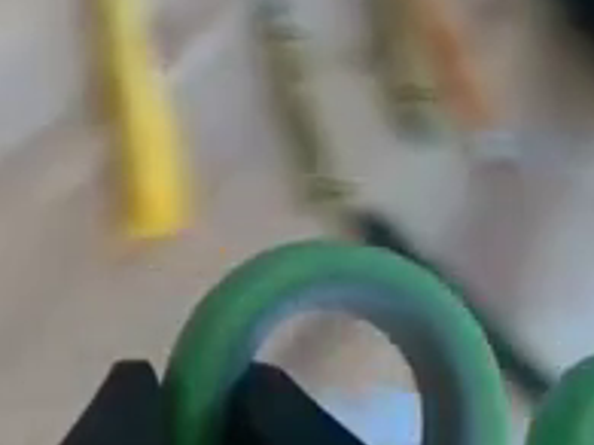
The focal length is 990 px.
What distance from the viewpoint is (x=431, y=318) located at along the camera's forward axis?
0.119 metres

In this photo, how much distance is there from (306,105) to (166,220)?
0.308ft

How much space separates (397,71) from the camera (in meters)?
0.416

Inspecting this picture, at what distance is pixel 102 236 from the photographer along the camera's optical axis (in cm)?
28.1

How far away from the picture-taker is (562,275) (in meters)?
0.441

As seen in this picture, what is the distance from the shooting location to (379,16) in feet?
1.383

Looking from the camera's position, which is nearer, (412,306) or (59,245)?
(412,306)

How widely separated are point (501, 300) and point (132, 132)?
0.177 m

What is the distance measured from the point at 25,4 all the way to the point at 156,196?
7.2cm

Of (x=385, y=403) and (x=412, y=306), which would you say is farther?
(x=385, y=403)

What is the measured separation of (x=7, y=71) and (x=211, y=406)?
0.209 meters

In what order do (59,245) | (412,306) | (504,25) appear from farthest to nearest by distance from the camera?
(504,25) → (59,245) → (412,306)

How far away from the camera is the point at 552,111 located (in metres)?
0.488

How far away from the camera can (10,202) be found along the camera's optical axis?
0.863ft

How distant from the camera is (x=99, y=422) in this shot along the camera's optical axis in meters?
0.087

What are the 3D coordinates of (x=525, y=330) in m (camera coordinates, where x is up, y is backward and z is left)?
(-0.042, -0.408, -0.085)

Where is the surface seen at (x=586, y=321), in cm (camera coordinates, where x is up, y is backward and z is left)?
(-4.1, -44.0, -11.5)

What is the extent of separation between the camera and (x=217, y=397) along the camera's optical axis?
0.316 ft

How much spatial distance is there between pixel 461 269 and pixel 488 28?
0.449 ft

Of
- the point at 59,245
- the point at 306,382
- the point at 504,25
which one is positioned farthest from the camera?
the point at 504,25

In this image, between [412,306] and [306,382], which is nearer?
[412,306]

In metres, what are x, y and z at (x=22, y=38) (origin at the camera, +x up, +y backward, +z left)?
(0.055, -0.287, 0.082)

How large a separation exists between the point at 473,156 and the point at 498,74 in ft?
0.187
